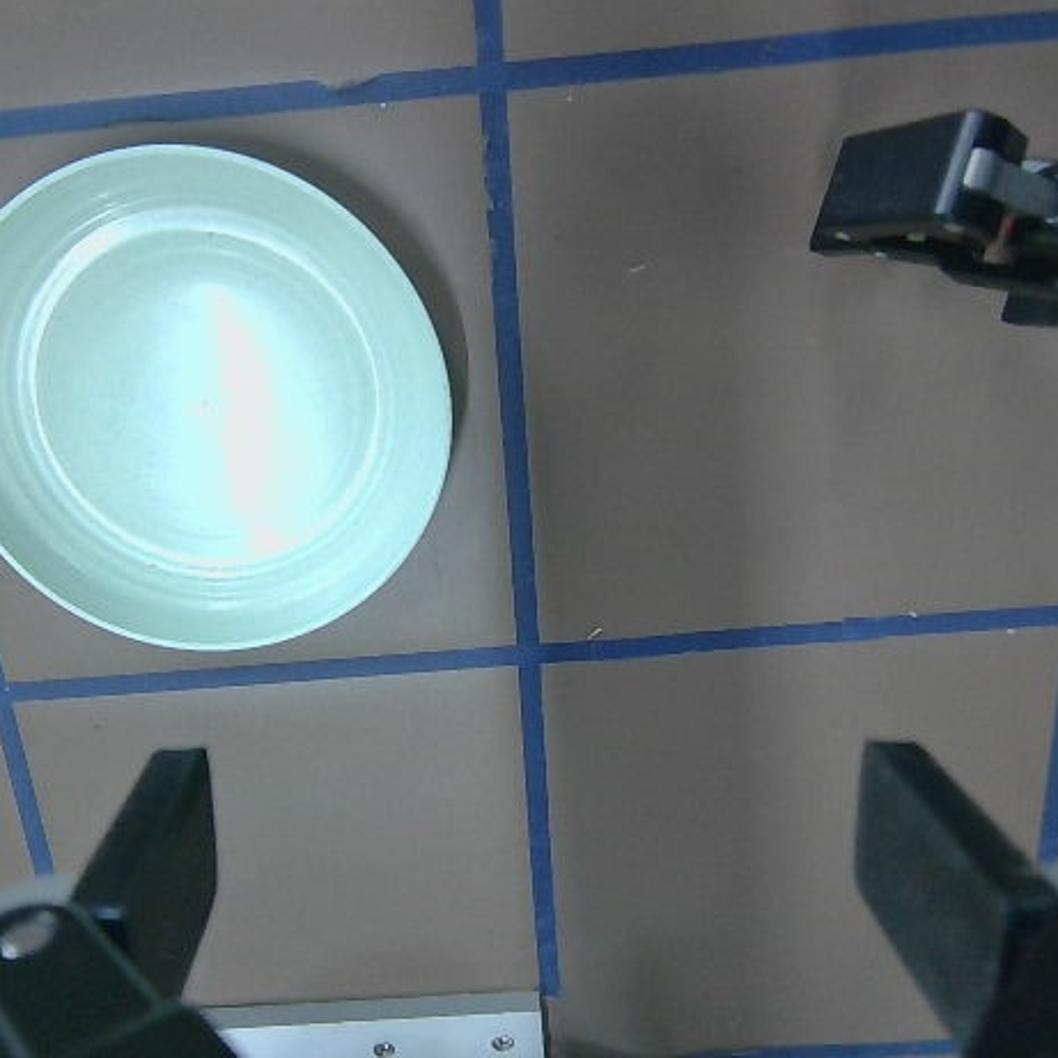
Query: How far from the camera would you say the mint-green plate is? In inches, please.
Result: about 16.7 inches
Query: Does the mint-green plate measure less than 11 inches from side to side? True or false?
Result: true
